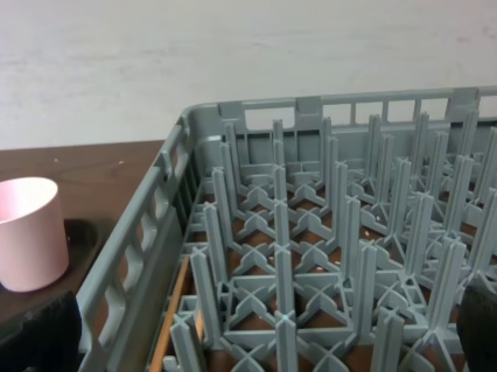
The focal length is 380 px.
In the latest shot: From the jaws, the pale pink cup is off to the left as seen in the photo.
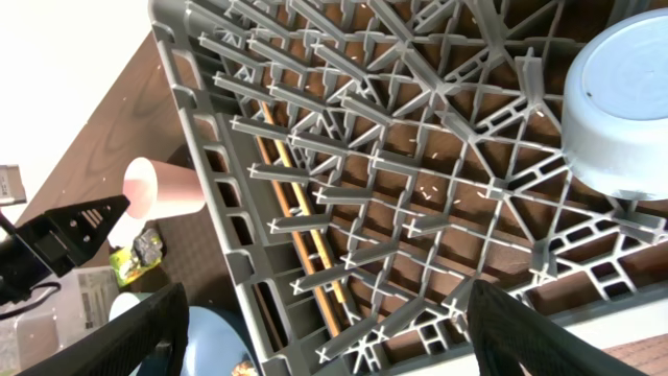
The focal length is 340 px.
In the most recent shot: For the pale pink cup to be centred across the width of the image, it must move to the right.
